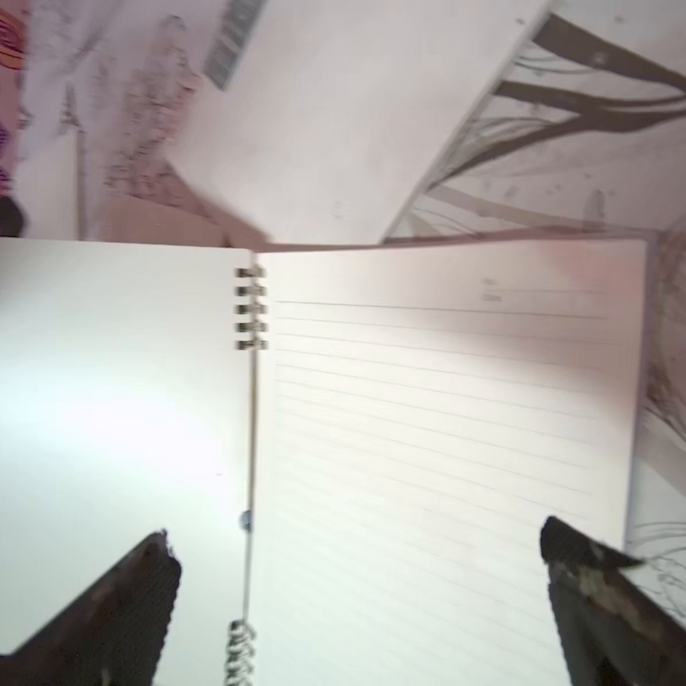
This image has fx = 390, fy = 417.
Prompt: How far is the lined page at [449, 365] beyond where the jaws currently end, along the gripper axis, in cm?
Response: 8.5 cm.

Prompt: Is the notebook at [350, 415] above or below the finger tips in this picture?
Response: Above.

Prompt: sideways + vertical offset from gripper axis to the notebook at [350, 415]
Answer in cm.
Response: 0.5 cm to the left; 3.4 cm down.

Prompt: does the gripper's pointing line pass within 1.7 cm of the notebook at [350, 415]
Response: No.

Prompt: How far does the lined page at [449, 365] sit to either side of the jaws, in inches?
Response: 1.5 in to the right.

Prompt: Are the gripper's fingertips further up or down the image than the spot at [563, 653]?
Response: Up.

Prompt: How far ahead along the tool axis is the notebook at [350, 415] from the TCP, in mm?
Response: 98 mm.

